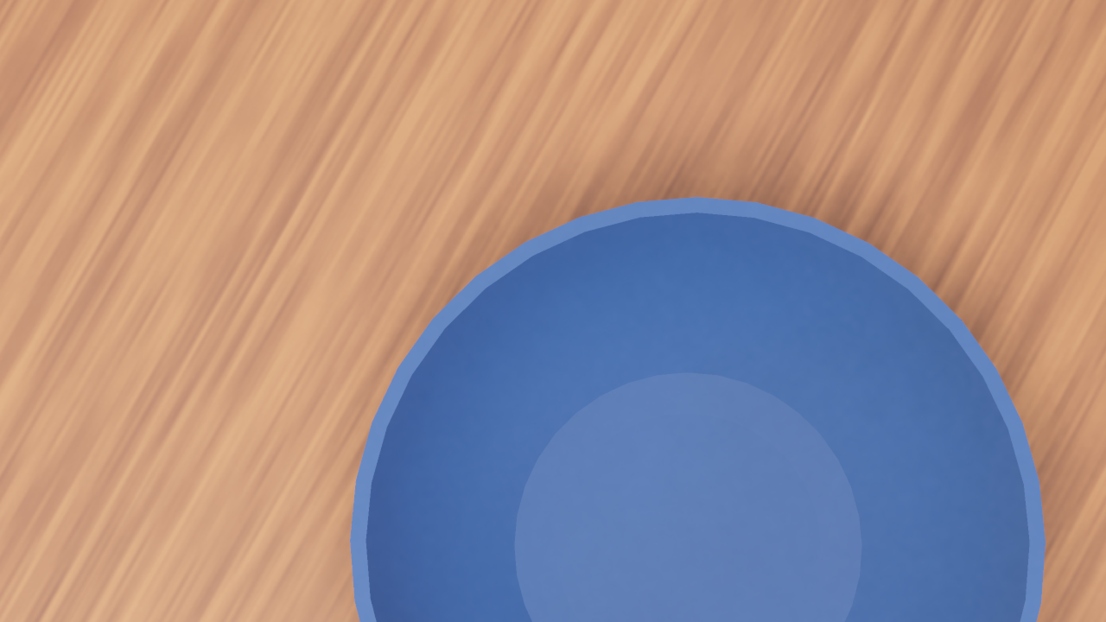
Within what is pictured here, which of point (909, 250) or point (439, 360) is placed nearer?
point (439, 360)

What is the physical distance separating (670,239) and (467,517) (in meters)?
0.069

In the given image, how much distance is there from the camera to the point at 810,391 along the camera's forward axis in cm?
57.0

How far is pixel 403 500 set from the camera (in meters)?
0.548

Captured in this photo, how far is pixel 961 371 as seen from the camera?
0.543 m

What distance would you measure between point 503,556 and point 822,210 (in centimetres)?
9.7

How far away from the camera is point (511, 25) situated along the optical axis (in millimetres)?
586

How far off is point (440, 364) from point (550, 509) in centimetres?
4.5

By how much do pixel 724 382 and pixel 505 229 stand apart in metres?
0.055

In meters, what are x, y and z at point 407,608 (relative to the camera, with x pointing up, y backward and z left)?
(-0.057, -0.546, 0.028)

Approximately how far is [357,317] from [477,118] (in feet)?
0.157

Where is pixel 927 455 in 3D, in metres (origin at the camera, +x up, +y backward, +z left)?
(-0.029, -0.559, -0.074)

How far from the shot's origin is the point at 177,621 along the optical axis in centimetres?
57.3

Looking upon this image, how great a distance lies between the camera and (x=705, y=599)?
570 mm

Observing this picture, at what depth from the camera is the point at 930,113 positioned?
584 mm

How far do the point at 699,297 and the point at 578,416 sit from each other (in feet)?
0.116

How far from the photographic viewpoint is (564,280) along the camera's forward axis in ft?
1.812

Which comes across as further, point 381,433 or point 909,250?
point 909,250

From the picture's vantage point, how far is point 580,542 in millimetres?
571

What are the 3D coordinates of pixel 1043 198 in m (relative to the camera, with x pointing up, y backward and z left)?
(0.023, -0.583, -0.101)
